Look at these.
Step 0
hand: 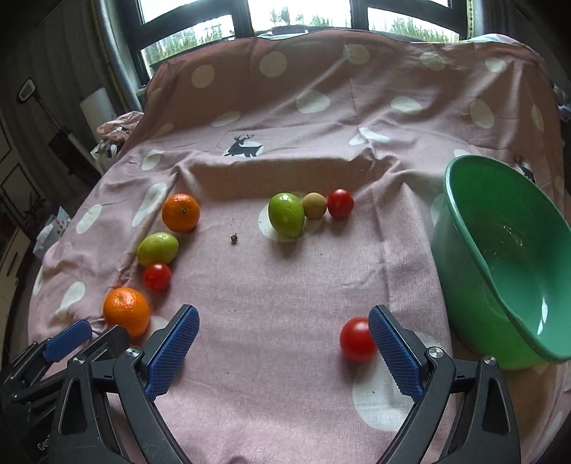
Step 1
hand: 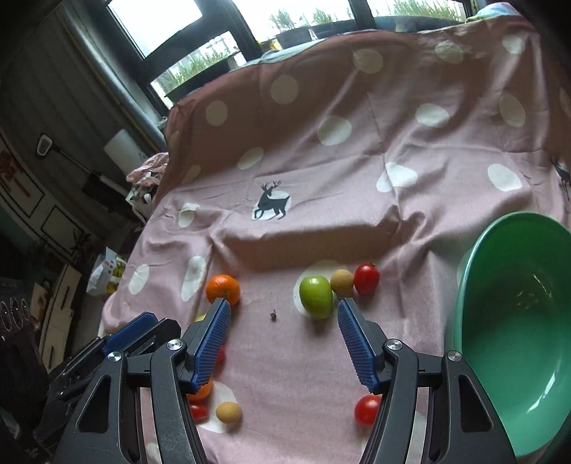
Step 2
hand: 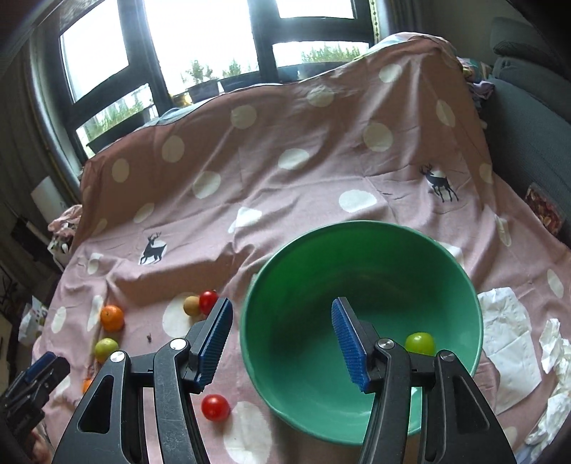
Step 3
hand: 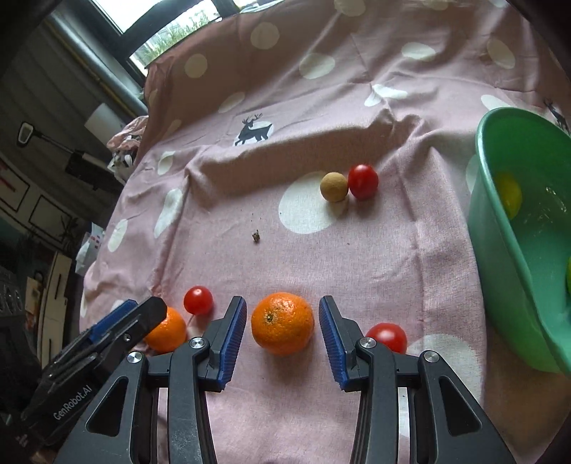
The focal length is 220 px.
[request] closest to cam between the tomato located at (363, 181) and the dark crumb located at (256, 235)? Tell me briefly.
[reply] Looks like the tomato.
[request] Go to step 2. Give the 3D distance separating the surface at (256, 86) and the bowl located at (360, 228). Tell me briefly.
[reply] Straight line: 490 mm.
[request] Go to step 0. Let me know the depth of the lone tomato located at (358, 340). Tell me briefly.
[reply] Depth: 120 mm.
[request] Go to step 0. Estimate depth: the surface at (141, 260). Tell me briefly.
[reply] Estimated at 185 mm.
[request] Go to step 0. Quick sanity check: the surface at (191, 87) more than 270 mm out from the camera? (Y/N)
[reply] Y
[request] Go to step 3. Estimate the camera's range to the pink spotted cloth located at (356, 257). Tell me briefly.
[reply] Maybe 162 mm.
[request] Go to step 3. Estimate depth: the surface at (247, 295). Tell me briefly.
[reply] It's roughly 185 mm from the lens.
